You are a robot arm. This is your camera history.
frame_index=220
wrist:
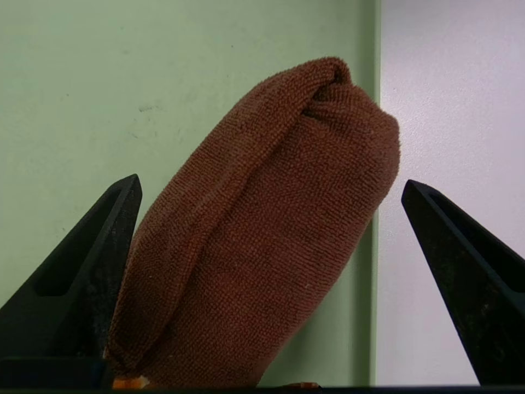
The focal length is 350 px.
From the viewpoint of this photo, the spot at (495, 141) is 0.192 m away.
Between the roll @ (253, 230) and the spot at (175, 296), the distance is 0.032 m.
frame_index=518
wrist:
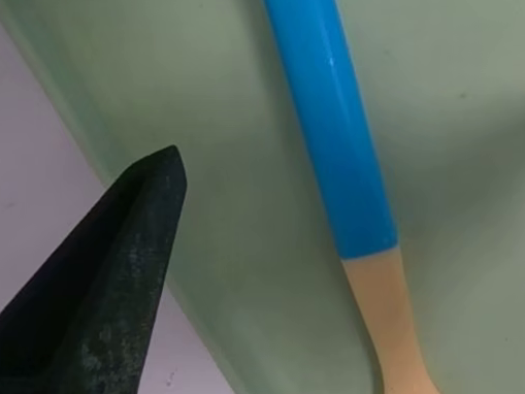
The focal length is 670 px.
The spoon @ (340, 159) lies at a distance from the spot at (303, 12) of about 0.032 m.
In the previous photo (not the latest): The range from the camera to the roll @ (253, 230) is 0.110 m.
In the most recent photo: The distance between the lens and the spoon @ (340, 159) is 0.144 m.
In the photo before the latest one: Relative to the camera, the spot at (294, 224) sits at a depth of 0.111 m.
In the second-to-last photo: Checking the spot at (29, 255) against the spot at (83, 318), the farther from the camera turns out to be the spot at (29, 255).
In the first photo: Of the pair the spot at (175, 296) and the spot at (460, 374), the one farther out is the spot at (460, 374).
